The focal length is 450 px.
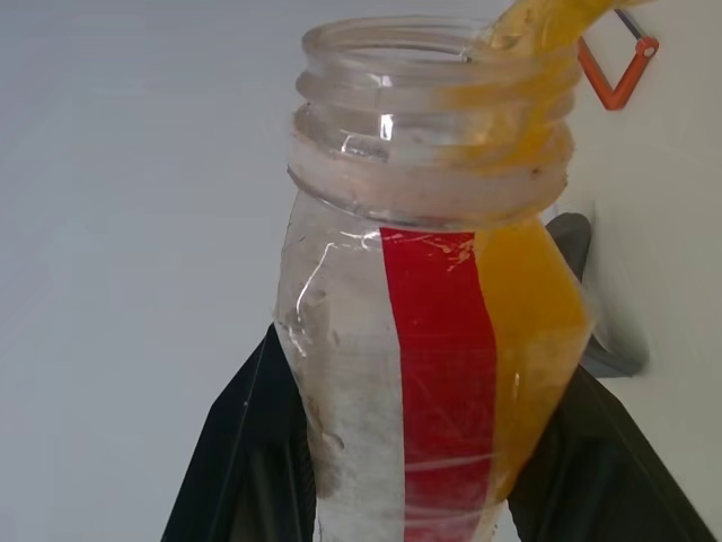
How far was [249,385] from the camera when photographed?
0.067 meters

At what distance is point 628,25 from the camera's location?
38.7cm

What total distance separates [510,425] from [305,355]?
0.031 m

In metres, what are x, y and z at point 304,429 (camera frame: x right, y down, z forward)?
(-0.008, 0.023, 0.065)

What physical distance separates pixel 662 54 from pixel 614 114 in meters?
0.079

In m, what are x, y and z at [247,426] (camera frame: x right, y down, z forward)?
(-0.015, 0.021, 0.061)

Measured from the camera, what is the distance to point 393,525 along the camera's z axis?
72mm

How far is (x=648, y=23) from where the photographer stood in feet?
1.188

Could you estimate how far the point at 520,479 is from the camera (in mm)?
68

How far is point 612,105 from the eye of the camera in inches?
16.67

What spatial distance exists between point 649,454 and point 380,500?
39mm

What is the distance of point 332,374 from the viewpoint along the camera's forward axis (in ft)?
0.209

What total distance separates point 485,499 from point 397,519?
0.57 inches

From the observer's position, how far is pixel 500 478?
6.6cm

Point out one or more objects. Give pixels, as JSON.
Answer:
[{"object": "bottle", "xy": [428, 338]}]
